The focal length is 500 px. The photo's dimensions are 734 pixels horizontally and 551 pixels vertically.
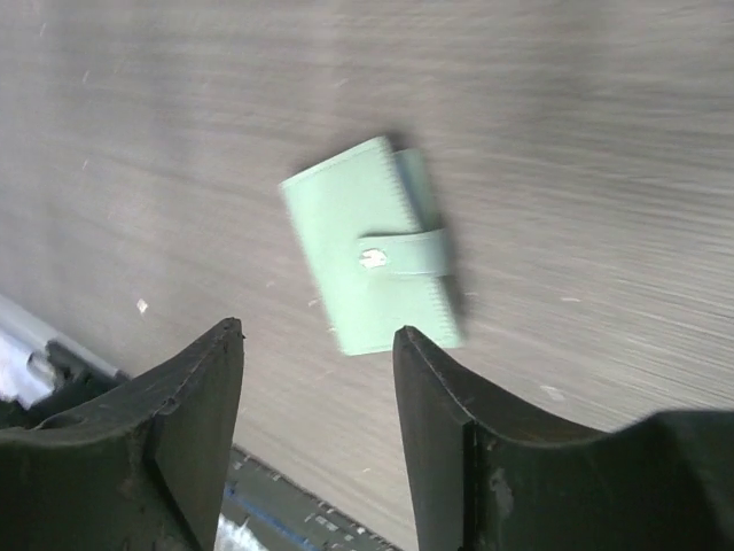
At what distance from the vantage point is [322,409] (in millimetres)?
340

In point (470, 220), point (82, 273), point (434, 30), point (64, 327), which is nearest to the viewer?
point (434, 30)

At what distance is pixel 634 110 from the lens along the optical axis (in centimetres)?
18.7

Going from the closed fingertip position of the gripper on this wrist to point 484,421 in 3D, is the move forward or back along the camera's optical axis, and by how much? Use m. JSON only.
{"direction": "back", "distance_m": 0.072}

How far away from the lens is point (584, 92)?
0.632 feet

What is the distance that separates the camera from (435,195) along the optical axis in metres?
0.239

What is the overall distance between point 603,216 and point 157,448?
190 mm

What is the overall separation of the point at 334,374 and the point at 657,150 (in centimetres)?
21.5

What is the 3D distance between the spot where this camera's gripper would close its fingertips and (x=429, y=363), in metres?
0.049

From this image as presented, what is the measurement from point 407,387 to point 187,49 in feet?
0.847

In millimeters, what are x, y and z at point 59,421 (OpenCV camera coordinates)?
(-47, 22, 71)

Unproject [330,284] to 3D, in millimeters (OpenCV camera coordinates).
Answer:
(-21, 5, 279)

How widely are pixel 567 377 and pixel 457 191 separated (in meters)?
0.101

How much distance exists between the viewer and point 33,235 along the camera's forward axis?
1.589ft

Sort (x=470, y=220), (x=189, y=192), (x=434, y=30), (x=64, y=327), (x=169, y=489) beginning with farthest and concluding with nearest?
(x=64, y=327), (x=189, y=192), (x=470, y=220), (x=434, y=30), (x=169, y=489)

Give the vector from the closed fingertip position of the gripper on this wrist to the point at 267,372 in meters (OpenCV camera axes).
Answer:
(-0.058, 0.053, 0.209)

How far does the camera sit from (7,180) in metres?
0.473

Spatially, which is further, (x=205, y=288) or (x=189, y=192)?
(x=205, y=288)

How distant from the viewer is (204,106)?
11.59 inches

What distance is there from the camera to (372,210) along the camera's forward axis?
0.805 feet

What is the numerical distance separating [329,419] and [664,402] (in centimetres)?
20.0

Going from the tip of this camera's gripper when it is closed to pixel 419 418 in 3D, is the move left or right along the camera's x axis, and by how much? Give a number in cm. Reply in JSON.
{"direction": "right", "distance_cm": 2.6}

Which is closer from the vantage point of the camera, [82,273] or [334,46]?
[334,46]

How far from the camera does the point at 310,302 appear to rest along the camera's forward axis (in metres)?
0.309

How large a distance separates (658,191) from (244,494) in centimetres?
40.6

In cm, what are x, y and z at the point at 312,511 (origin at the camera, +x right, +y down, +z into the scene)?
(-4.5, 18.9, 39.4)

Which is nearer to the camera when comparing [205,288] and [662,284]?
[662,284]
